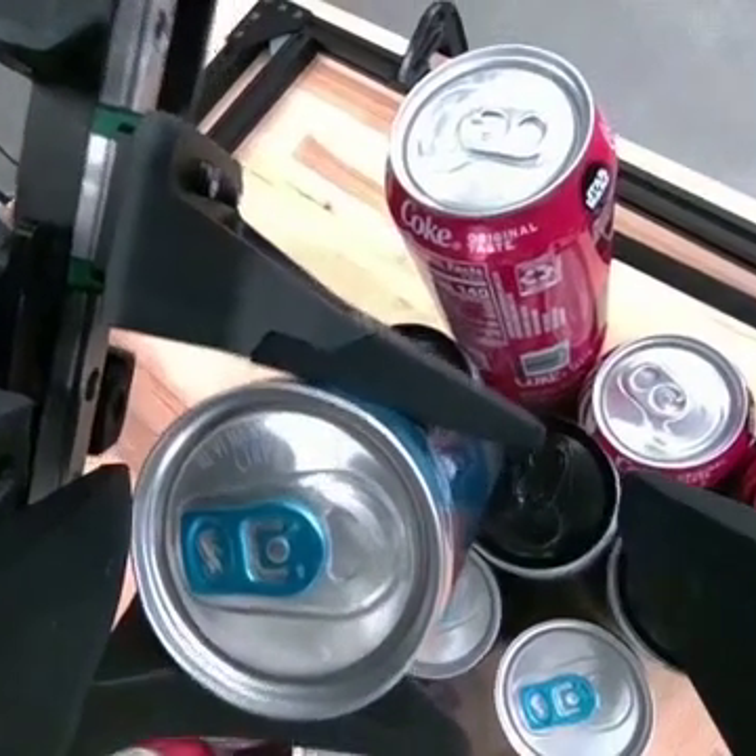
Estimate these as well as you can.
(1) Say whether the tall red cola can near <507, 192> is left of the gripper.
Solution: nope
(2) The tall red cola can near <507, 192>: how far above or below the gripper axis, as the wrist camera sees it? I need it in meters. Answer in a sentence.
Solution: Moving 0.041 meters up aligns it.
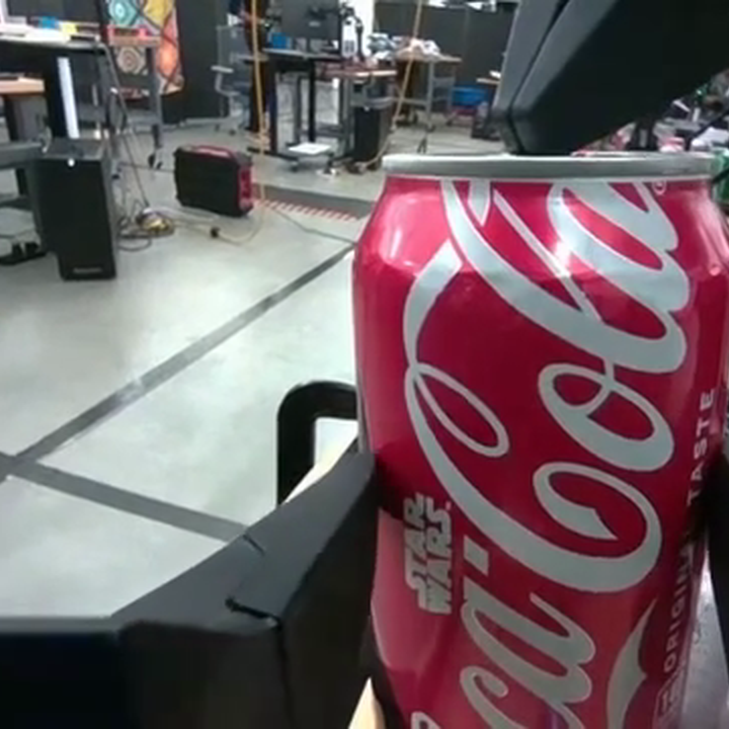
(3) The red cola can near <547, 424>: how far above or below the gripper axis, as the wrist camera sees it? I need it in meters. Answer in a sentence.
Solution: Moving 0.020 meters up aligns it.
